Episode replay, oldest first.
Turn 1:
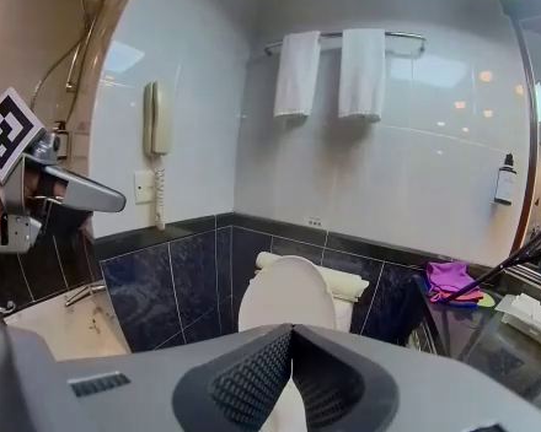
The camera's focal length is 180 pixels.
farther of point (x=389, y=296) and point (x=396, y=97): point (x=389, y=296)
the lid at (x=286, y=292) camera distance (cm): 56.6
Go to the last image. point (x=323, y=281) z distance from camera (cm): 50.4
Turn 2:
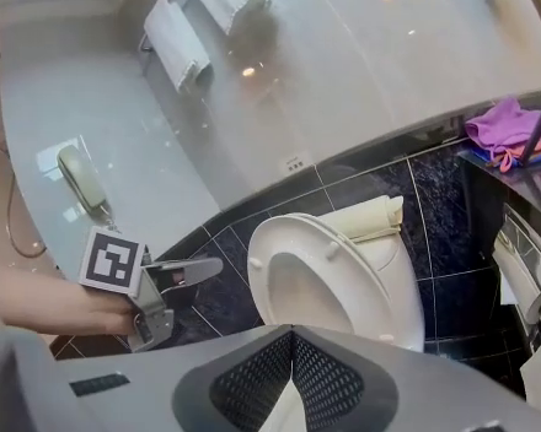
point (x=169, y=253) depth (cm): 58.8
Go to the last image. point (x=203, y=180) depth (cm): 75.8
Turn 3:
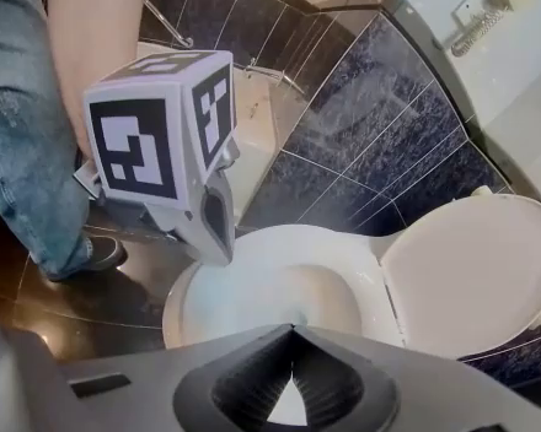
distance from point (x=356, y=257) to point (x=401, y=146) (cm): 40.6
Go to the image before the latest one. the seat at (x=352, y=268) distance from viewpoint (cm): 32.8
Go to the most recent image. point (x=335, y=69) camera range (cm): 34.0
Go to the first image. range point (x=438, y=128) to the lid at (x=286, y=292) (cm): 75.2
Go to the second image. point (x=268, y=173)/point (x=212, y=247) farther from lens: point (x=212, y=247)
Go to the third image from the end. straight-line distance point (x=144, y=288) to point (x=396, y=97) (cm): 106.9
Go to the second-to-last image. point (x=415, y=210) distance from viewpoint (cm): 40.7
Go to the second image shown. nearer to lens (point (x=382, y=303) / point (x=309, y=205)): point (x=382, y=303)
